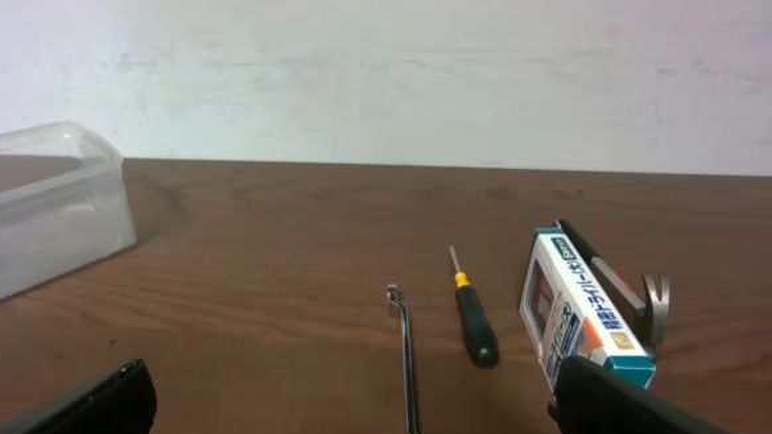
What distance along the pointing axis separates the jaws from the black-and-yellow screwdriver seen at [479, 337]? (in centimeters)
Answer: Roughly 17.6 centimeters ahead of the tips.
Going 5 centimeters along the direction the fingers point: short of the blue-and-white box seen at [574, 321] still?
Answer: Yes
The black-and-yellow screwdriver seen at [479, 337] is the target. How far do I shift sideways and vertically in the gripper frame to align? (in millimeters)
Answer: The gripper should go 94 millimeters right and 121 millimeters down.
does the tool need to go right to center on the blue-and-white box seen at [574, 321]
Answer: Yes
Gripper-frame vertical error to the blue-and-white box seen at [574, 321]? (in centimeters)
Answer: The TCP, moving up or down in gripper coordinates to center on the blue-and-white box seen at [574, 321], needs to go 7.9 centimeters down.
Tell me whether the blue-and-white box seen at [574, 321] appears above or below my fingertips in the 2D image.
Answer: In the 2D image, the blue-and-white box seen at [574, 321] is above the fingertips.
